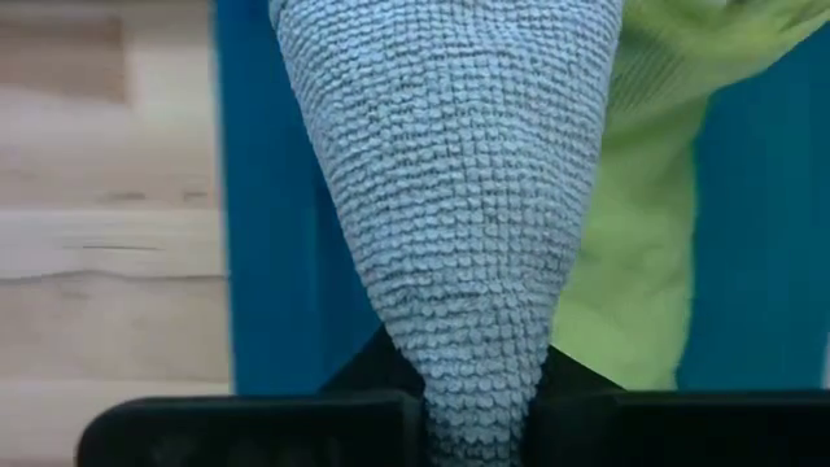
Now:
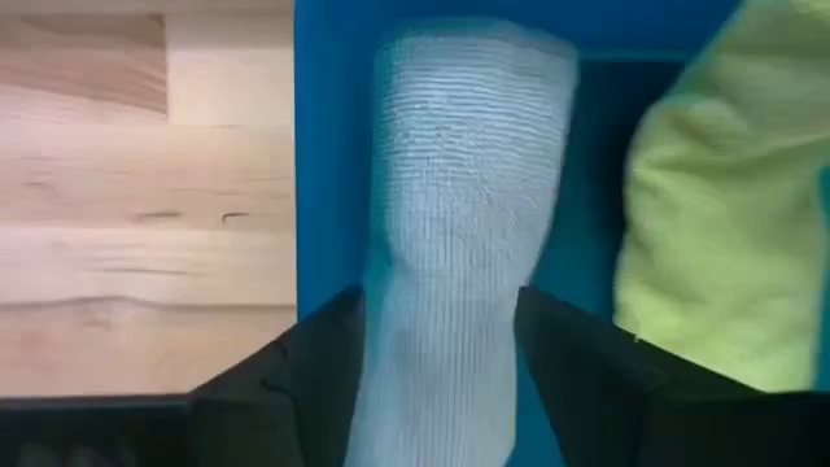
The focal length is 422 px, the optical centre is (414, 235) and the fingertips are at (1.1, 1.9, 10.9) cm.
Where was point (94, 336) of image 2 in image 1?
[77, 307]
